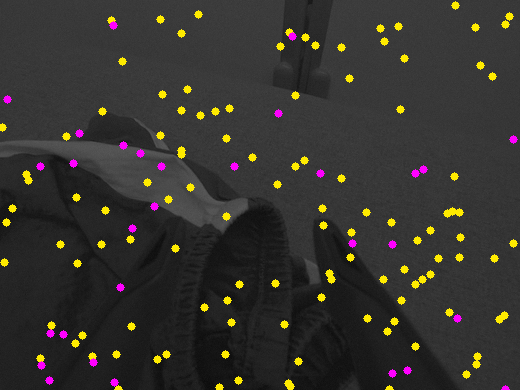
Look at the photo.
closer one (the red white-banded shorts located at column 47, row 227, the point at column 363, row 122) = the red white-banded shorts located at column 47, row 227
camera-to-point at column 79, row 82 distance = 339 millimeters
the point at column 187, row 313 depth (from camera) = 135 millimeters
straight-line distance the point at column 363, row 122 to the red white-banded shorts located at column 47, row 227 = 285 millimeters
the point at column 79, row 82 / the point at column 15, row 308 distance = 271 millimeters
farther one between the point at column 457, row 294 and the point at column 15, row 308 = the point at column 457, row 294
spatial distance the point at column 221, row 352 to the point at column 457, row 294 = 159 millimeters
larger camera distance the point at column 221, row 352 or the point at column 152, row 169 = the point at column 152, row 169
